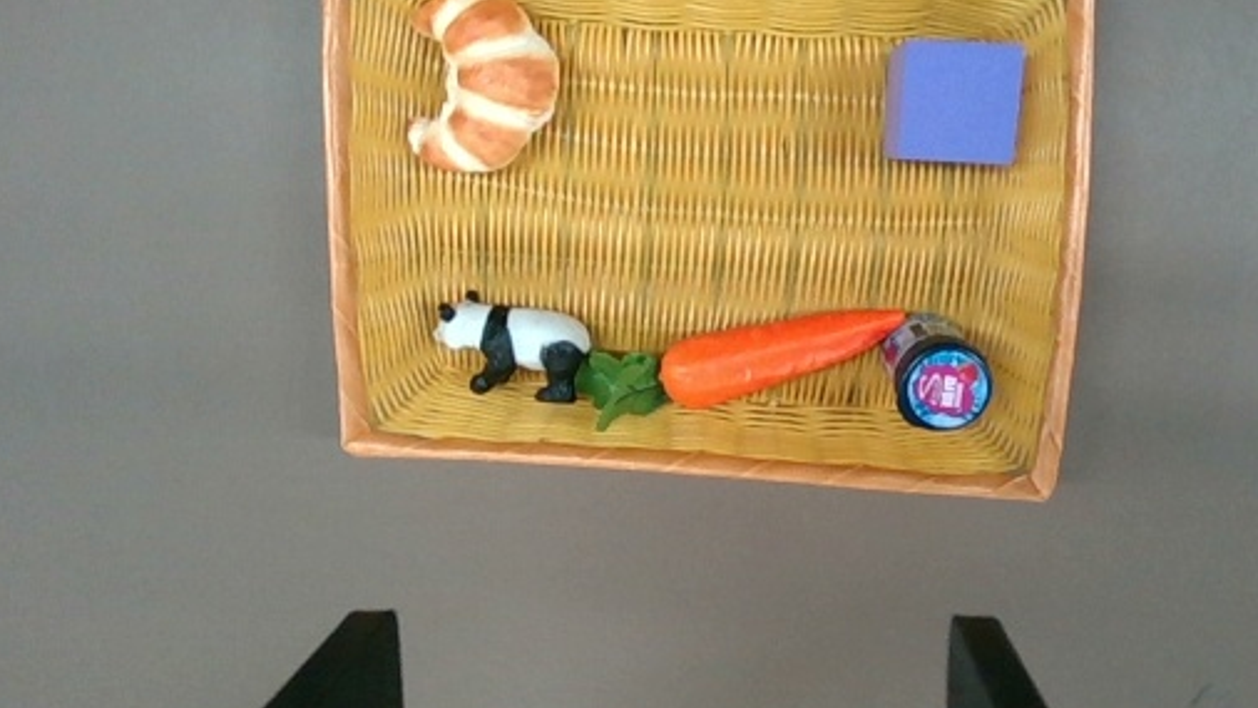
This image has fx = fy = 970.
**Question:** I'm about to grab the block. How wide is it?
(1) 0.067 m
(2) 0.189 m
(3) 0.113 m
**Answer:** 1

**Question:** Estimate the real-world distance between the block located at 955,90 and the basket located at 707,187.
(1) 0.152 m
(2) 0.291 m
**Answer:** 1

